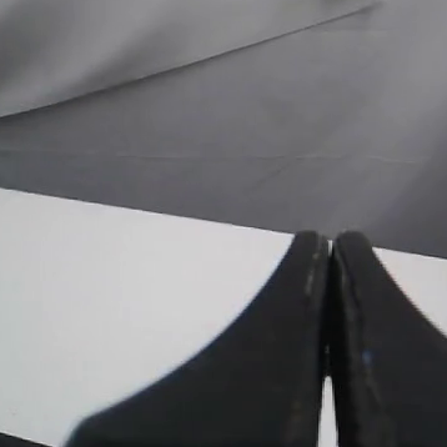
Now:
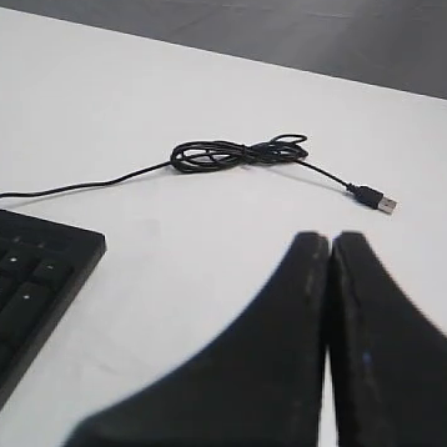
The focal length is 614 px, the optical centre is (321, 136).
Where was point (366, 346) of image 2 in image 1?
on the gripper
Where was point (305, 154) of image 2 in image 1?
hidden
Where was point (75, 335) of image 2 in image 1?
out of view
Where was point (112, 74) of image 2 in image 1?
[199, 270]
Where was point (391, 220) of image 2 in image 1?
out of view
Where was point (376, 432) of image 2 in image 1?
on the gripper
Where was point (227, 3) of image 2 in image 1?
[303, 155]
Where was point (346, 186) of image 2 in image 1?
hidden
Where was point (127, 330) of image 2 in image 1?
out of view
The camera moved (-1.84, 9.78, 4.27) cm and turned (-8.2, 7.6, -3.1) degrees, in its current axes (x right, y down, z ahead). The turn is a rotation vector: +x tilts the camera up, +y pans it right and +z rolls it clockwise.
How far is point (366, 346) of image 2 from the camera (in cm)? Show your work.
In image 1: it moves with the camera, so can't triangulate
Estimated depth ≈ 7.4 cm
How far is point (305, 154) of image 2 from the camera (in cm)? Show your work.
In image 1: hidden, so can't triangulate
Estimated depth ≈ 52.6 cm
